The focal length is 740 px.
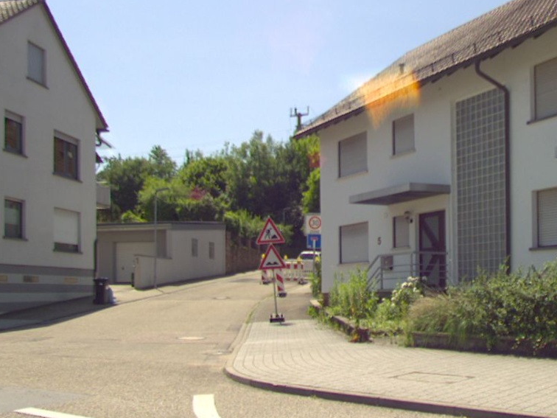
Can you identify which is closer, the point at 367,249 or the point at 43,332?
the point at 43,332

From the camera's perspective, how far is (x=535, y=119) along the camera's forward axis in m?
16.3

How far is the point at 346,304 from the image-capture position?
17.3 metres

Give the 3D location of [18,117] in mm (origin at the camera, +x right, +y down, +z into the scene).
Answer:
(-8614, -2896, 25616)

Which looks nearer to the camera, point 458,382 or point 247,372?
point 458,382

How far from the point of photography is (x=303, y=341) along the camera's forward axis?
1617 centimetres

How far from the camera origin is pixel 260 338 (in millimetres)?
17919

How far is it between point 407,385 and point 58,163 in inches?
965

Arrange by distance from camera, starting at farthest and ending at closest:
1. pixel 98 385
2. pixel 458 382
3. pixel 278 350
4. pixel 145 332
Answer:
pixel 145 332 → pixel 278 350 → pixel 98 385 → pixel 458 382

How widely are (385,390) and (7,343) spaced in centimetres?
1202

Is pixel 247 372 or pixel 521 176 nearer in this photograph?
pixel 247 372

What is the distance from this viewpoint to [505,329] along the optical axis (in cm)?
1143

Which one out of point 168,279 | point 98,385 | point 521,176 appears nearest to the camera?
point 98,385

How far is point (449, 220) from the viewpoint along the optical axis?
18.6 metres

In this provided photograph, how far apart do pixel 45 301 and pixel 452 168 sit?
611 inches

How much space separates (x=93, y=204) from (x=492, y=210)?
1800cm

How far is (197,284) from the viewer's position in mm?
39994

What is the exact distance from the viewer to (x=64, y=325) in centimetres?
2211

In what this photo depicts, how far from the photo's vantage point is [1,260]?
2421cm

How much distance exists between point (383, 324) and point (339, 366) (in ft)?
17.2

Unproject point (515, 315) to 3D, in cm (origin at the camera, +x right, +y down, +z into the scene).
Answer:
(377, 163, 1134)

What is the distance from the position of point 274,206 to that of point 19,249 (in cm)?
5363

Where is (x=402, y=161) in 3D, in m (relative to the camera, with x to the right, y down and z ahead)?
(3.54, -1.29, 20.75)
